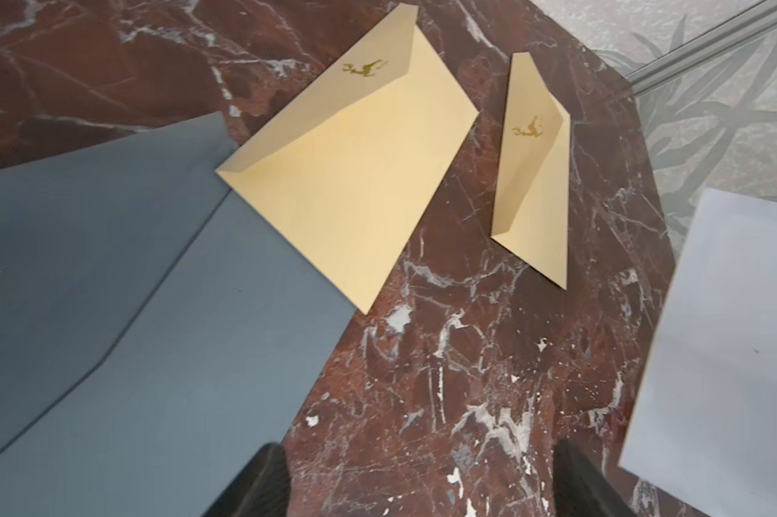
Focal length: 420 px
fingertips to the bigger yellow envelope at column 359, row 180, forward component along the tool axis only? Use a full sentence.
The axial distance from the jaws to the bigger yellow envelope at column 359, row 180 is 19.3 centimeters.
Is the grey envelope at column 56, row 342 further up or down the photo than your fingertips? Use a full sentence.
In the photo, the grey envelope at column 56, row 342 appears further up.
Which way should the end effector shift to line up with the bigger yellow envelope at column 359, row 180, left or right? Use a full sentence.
In the photo, the bigger yellow envelope at column 359, row 180 is found to the left of the gripper.
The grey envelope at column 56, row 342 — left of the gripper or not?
Yep.
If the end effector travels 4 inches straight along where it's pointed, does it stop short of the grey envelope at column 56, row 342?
Nope.
